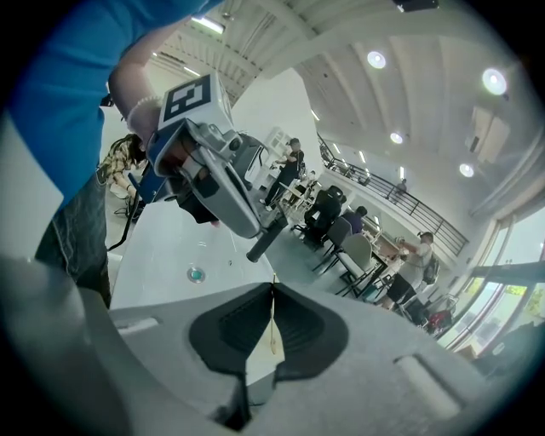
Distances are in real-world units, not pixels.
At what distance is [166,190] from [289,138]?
416.9cm

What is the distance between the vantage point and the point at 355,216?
1.980m

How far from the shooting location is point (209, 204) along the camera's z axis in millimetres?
108

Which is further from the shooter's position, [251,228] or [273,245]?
[273,245]

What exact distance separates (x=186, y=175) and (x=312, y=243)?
2703 mm

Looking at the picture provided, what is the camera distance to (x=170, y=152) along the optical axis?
91mm

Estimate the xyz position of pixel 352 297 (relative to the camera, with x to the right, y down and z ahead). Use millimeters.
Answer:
(1213, 1247, 1644)

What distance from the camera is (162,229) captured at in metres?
0.308

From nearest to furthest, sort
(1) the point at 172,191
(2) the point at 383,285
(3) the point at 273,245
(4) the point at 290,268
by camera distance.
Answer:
(1) the point at 172,191, (4) the point at 290,268, (3) the point at 273,245, (2) the point at 383,285

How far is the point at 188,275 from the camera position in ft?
1.059

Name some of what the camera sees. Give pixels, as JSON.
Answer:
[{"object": "spoon", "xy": [272, 318]}]

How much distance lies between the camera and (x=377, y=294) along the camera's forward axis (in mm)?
2255

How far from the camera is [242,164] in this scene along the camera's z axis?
7.669 ft

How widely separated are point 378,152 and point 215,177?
24.454 feet

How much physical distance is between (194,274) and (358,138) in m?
7.626

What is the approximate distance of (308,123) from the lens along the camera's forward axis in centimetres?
357.5

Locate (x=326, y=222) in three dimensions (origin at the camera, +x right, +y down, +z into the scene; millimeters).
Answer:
(967, 72, 2303)

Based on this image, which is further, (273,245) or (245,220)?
(273,245)
